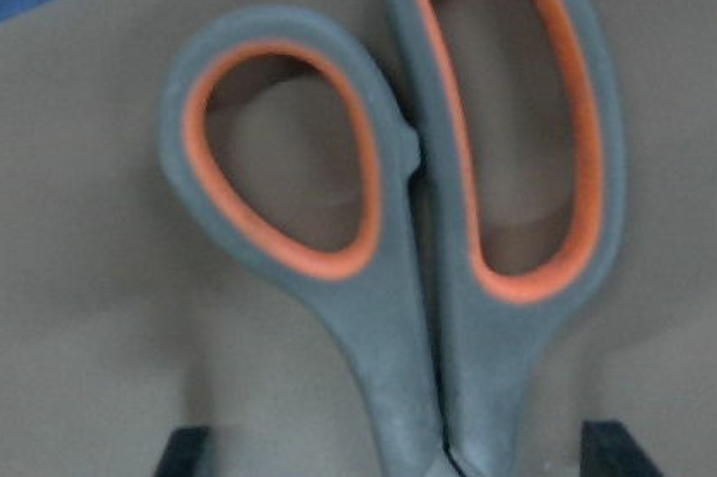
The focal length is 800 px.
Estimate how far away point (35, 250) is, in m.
0.14
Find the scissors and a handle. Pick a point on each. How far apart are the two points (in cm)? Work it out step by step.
Scissors: at (444, 448), depth ≈ 14.4 cm
Handle: at (500, 317), depth ≈ 13.9 cm
Offset across the image ≈ 2.7 cm
Depth offset = 14.4 - 13.9 = 0.5 cm
Total distance = √(offset across the image² + depth offset²) = √(2.7² + 0.5²) = 2.7 cm
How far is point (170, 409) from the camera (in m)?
0.15
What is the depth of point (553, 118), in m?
0.14
